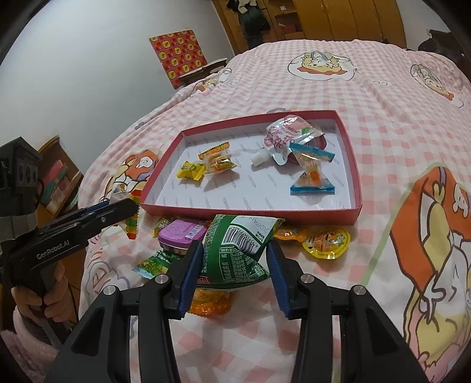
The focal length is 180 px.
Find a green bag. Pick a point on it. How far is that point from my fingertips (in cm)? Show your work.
Where the fingertips would meet: pixel (237, 248), depth ≈ 12.9 cm
Green bag: pixel (238, 253), depth ≈ 10.3 cm
Forward = object depth − fingertip depth = 10.3 − 12.9 = -2.6 cm
Right of the fingertips ≈ 0.0 cm
Down from the fingertips ≈ -0.4 cm
Total distance = √(forward² + right² + down²) = √((-2.6)² + 0.0² + (-0.4)²) = 2.6 cm
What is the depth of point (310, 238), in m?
0.155
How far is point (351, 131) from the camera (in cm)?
22.8
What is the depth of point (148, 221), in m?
0.255
